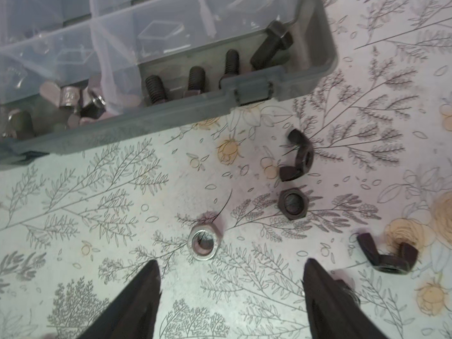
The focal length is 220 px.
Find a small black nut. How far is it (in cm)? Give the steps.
Location: (294, 200)
Edges: (278, 207), (308, 200)
Apparent span = √((308 − 278)² + (207 − 200)²) = 31 px
Physical span ≈ 2.2 cm
Depth = focal length × physical span / apparent span = 220 × 2.2 / 31 = 15.6 cm
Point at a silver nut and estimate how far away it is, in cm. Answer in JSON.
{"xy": [204, 238], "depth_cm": 17.4}
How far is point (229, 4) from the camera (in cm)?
15.2
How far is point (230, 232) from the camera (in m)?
0.172
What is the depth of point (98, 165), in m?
0.194
